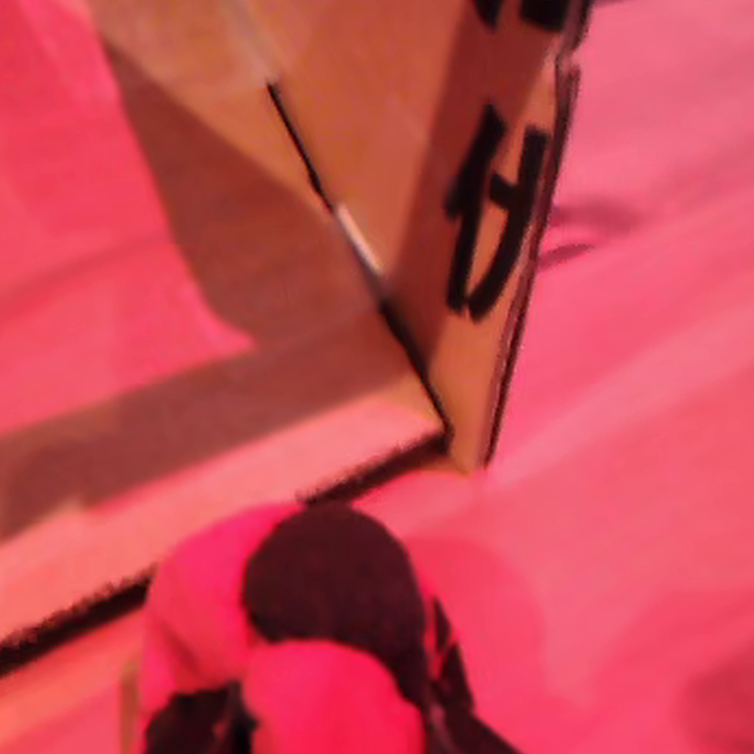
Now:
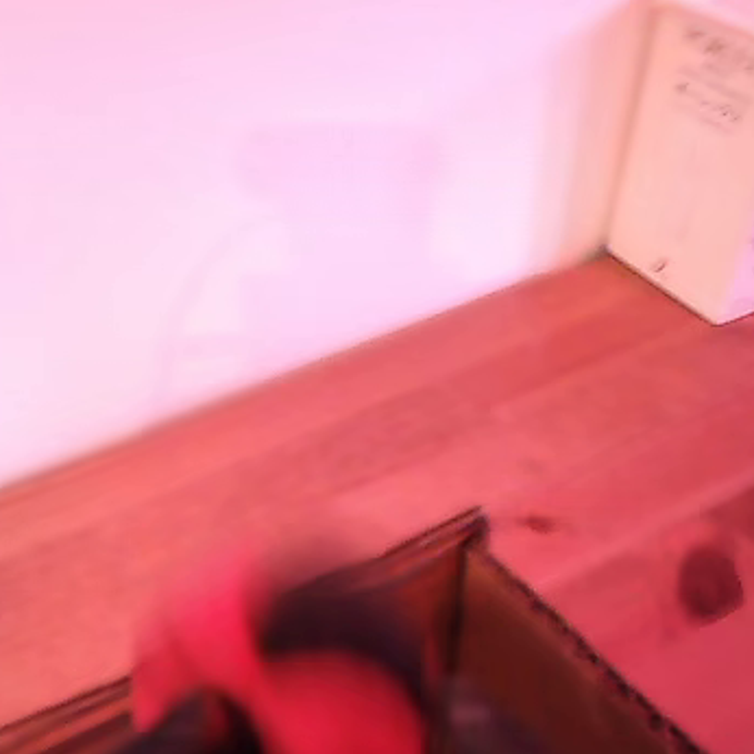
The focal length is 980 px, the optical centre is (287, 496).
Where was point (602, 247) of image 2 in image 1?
out of view
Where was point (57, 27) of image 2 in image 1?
out of view
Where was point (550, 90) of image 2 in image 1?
out of view
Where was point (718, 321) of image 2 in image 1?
out of view
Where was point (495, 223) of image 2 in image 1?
out of view
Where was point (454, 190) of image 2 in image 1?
out of view
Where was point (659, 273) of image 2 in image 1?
out of view
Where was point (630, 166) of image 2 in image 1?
out of view
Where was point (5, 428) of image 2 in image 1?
out of view
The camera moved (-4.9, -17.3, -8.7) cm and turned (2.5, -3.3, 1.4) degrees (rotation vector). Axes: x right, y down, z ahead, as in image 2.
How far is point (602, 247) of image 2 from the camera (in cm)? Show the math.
In image 1: out of view, so can't triangulate
Depth by eye ≈ 54.0 cm
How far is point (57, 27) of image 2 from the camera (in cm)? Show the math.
In image 1: out of view, so can't triangulate
Depth by eye ≈ 33.1 cm
